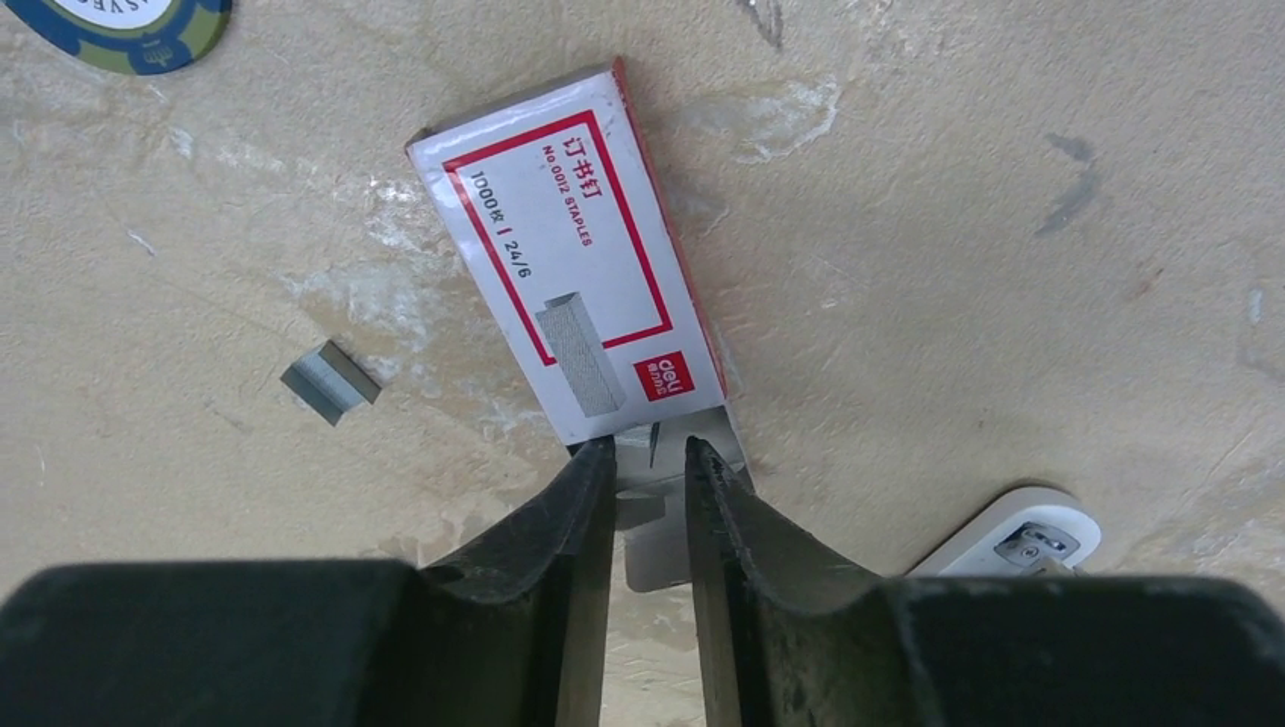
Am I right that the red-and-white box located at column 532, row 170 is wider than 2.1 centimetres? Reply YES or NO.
YES
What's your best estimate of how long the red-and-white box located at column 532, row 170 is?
6.8 centimetres
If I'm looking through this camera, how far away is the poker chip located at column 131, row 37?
10.8 centimetres
